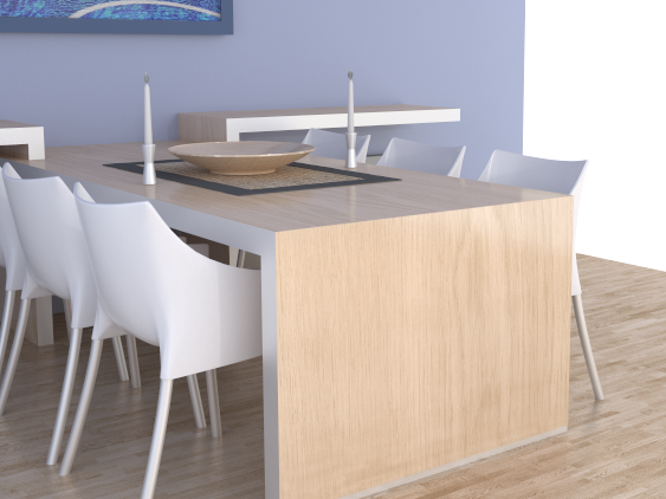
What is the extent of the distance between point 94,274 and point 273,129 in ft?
6.47

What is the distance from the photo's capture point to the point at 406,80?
5.52 metres

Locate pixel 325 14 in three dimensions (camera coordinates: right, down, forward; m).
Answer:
(-0.04, -1.16, 5.18)

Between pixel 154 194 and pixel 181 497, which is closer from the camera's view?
pixel 181 497

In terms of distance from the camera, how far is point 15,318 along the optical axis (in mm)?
4355

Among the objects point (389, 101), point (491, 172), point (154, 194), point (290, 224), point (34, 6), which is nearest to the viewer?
point (290, 224)

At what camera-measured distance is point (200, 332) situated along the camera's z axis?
2.57 metres

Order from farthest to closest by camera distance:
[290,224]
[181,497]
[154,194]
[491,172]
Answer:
1. [491,172]
2. [154,194]
3. [181,497]
4. [290,224]

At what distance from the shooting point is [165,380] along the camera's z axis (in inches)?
100.0

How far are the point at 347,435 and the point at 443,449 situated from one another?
1.10 feet

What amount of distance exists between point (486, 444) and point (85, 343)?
6.11 ft

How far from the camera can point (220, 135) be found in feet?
14.8

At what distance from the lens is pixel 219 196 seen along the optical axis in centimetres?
303

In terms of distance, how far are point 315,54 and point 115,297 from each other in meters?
2.80

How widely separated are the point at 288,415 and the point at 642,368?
1.69 metres

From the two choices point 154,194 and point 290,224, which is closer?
point 290,224

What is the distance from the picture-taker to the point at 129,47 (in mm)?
4650

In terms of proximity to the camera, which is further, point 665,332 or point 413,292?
point 665,332

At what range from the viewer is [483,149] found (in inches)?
232

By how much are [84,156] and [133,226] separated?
1743mm

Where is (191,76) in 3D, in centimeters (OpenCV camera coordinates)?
(-64, -79, 483)

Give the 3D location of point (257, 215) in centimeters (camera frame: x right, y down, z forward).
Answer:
(-19, -9, 269)

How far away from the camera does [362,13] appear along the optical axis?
209 inches
